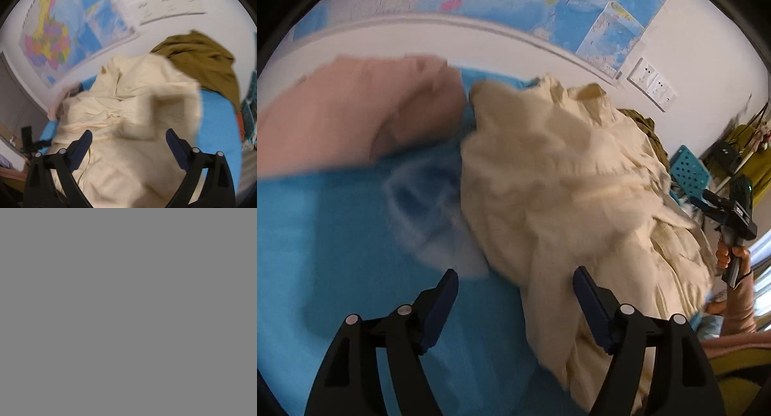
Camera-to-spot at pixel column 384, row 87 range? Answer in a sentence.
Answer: The distance between the lens and the spot at pixel column 384, row 87 is 11.0 cm.
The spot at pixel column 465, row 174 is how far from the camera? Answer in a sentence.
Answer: The depth of the spot at pixel column 465, row 174 is 16.7 cm.
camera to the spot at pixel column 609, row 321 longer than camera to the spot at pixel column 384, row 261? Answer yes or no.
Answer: No
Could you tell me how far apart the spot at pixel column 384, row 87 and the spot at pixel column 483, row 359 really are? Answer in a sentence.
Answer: The spot at pixel column 384, row 87 and the spot at pixel column 483, row 359 sit about 22.7 cm from each other.
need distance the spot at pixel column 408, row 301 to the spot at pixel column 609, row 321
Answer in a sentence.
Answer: Between the spot at pixel column 408, row 301 and the spot at pixel column 609, row 321, the distance is 12.2 cm.
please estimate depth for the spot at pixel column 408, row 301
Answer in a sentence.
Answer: From the viewpoint of this photo, the spot at pixel column 408, row 301 is 11.4 cm away.
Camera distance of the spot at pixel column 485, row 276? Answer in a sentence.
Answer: The distance from the camera to the spot at pixel column 485, row 276 is 14.6 cm.
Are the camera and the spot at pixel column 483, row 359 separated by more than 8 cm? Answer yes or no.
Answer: Yes
